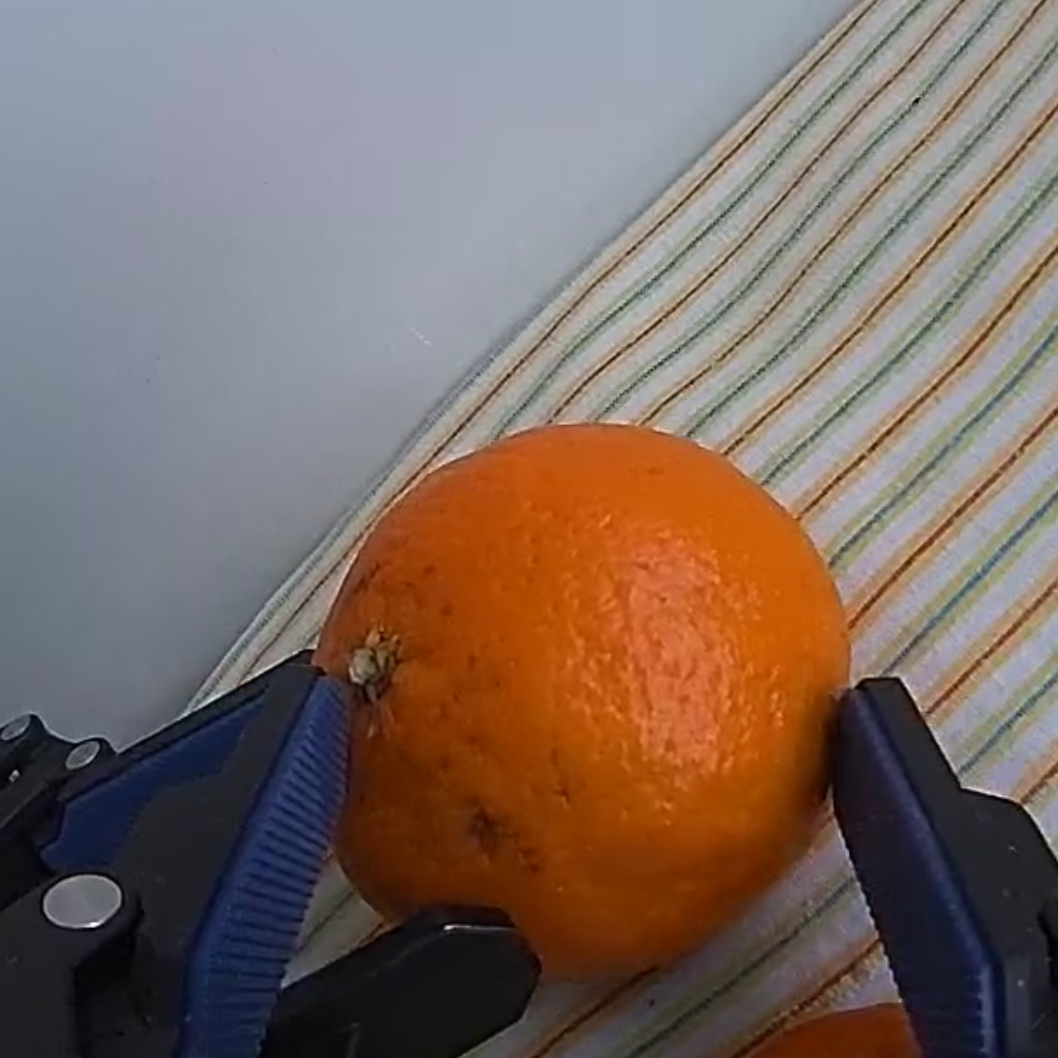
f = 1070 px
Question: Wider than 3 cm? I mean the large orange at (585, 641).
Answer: yep

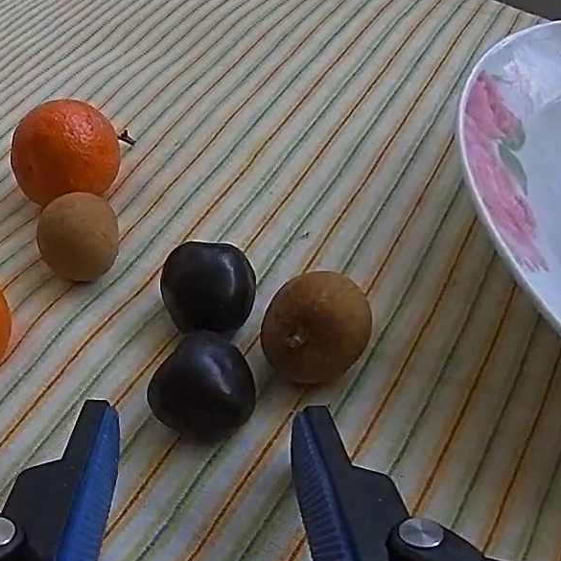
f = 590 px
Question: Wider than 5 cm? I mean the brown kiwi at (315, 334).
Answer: nope

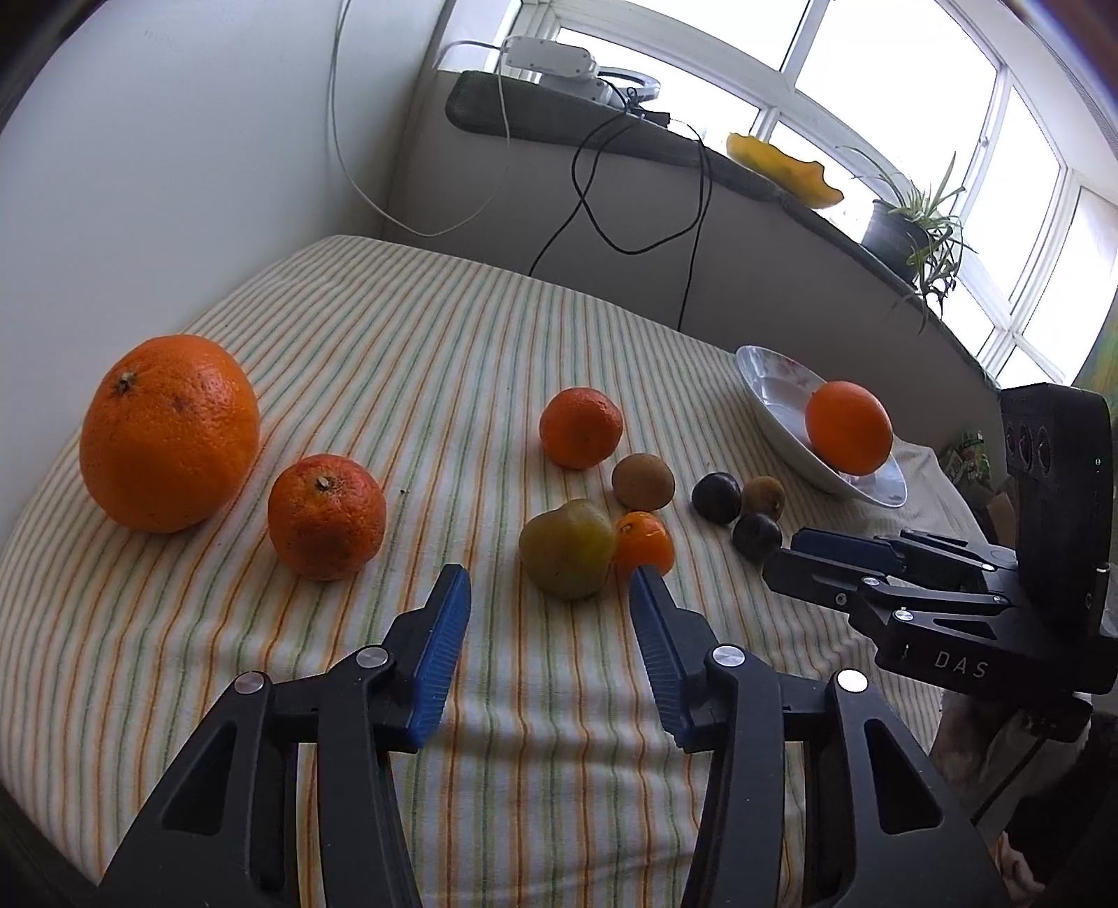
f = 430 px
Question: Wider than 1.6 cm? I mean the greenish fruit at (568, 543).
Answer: yep

